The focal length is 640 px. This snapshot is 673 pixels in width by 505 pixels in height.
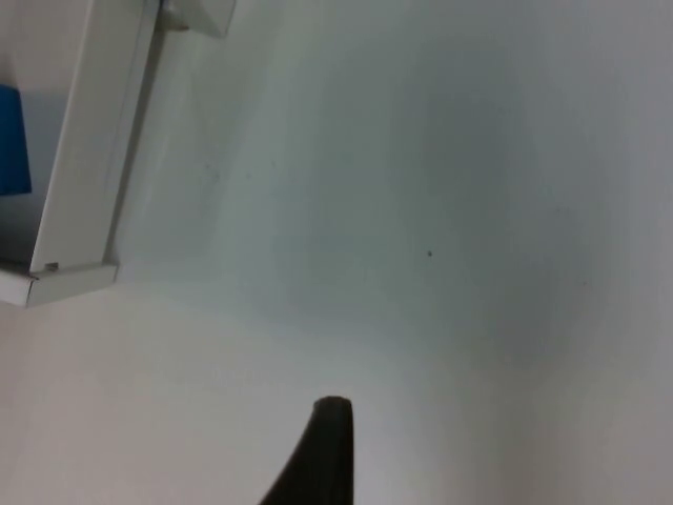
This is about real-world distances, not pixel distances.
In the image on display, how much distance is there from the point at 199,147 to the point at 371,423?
160 mm

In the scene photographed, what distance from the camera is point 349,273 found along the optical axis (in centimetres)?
31.2

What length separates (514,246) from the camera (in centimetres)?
30.6

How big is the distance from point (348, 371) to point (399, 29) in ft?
0.556

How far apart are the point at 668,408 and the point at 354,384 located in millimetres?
144

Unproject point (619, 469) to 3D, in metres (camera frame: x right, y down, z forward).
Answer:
(0.130, 0.091, 0.296)

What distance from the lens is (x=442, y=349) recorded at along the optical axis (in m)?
0.306

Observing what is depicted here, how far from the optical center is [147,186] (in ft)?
1.060

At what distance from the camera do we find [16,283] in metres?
0.244

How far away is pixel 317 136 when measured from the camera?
1.042ft

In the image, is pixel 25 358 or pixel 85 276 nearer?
pixel 85 276

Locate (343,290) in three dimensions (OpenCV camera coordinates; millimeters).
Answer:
(4, 10, 312)

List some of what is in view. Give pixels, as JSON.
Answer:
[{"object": "block", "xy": [7, 136]}]

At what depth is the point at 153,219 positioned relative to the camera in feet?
1.056

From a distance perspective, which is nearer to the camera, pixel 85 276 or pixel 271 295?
pixel 85 276

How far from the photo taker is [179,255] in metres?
0.320

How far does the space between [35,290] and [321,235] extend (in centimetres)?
12.9
